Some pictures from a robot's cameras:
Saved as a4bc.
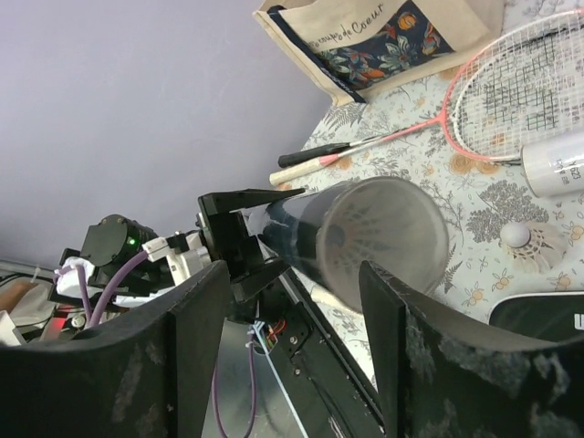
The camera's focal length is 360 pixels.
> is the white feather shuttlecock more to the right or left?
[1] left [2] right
[2] right
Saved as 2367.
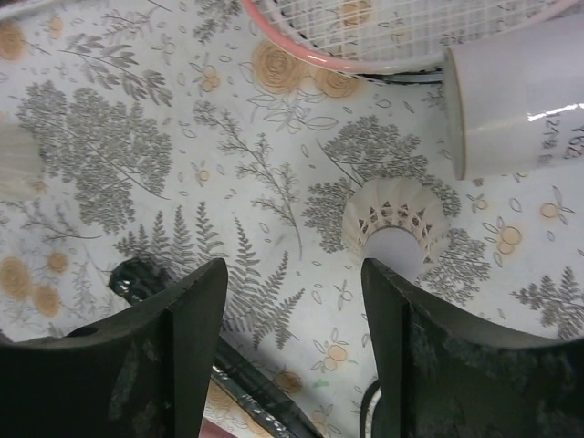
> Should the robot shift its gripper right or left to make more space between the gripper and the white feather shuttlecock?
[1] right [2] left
[1] right
